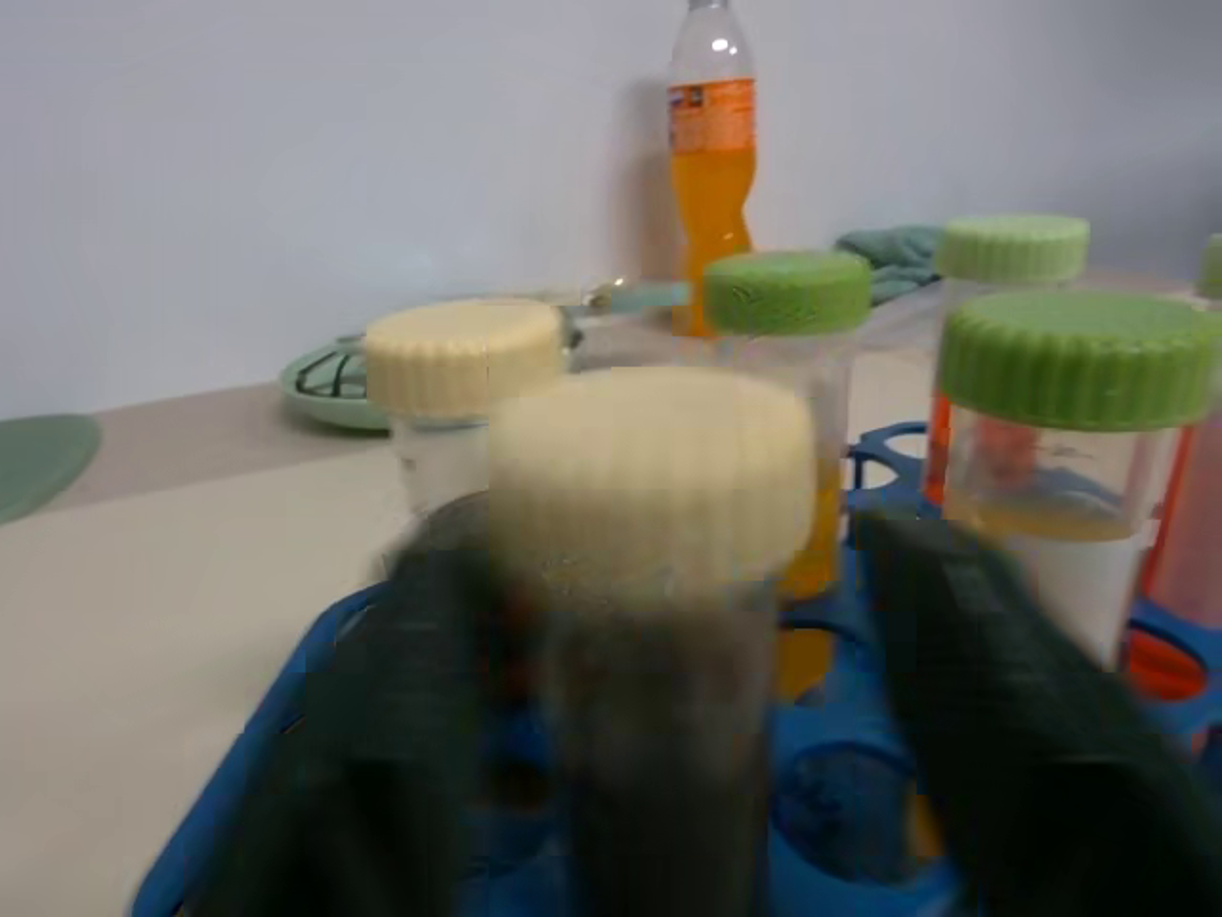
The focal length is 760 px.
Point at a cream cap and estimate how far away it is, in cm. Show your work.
Location: (443, 362)
Edges: (368, 365), (562, 354)
Size in the image = √((562 - 368)² + (365 - 354)²) = 194 px
True size ≈ 3.4 cm
Distance = focal length × true size / size in the image = 760 × 3.4 / 194 = 13.3 cm
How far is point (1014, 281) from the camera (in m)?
0.175
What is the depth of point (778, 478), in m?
0.076
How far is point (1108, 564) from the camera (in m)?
0.105
